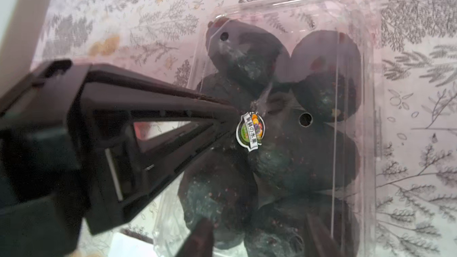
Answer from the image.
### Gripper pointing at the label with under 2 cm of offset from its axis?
yes

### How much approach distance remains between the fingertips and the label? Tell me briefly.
About 6 cm along the axis.

